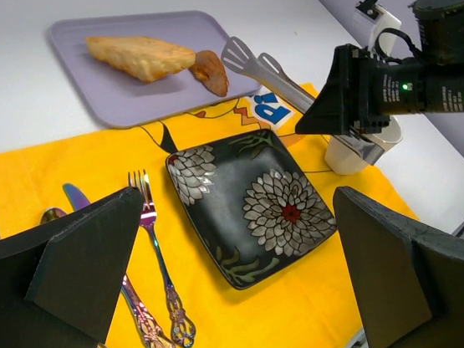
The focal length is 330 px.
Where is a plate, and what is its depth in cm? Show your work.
Pixel: (258, 217)
Edges: (213, 142), (289, 264)
Size in pixels = √((289 − 213)² + (264 − 142)²) = 144 px
True size ≈ 19.3 cm
Depth = focal length × true size ÷ size in pixels = 330 × 19.3 ÷ 144 = 44.2 cm
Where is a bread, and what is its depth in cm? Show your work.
Pixel: (147, 58)
Edges: (98, 59), (195, 59)
Size in pixels = 195 − 98 = 97 px
True size ≈ 14.2 cm
Depth = focal length × true size ÷ size in pixels = 330 × 14.2 ÷ 97 = 48.3 cm
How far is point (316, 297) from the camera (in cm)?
40.9
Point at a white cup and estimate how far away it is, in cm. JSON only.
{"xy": [342, 160], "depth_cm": 52.5}
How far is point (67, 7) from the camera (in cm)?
53.8
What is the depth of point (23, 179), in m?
0.359
